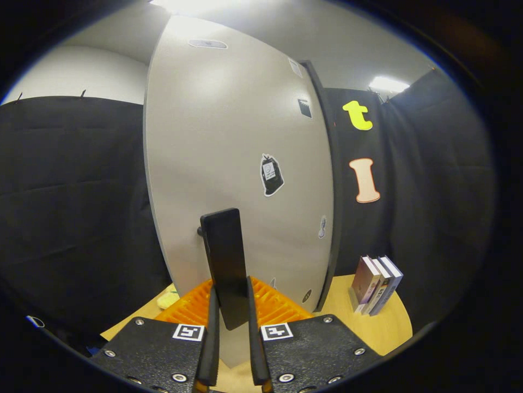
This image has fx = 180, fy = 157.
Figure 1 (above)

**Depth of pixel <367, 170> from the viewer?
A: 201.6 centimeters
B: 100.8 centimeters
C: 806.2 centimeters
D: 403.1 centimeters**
B

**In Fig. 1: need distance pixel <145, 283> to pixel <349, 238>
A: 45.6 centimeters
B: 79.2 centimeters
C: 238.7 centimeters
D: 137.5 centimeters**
D

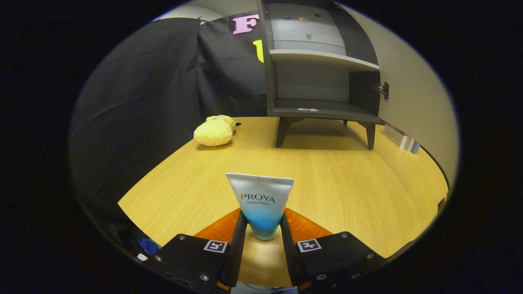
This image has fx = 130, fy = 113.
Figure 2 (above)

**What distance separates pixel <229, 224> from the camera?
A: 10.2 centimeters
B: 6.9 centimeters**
A

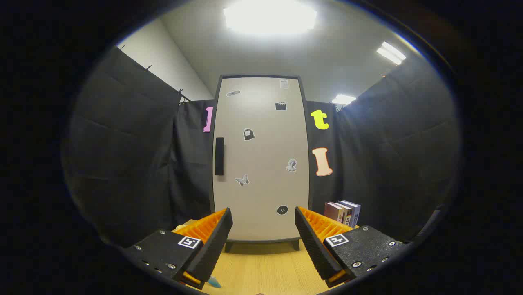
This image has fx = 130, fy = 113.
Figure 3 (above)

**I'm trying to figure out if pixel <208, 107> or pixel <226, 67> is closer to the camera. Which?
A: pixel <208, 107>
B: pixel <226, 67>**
A

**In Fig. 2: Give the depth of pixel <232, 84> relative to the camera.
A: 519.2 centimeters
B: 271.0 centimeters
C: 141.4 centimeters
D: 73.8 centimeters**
D

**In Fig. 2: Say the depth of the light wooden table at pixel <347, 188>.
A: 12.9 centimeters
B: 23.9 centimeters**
B

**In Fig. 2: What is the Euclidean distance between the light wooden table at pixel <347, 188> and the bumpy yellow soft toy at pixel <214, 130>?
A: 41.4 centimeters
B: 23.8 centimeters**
A

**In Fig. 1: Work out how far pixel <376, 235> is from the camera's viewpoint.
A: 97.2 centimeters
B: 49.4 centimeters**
A

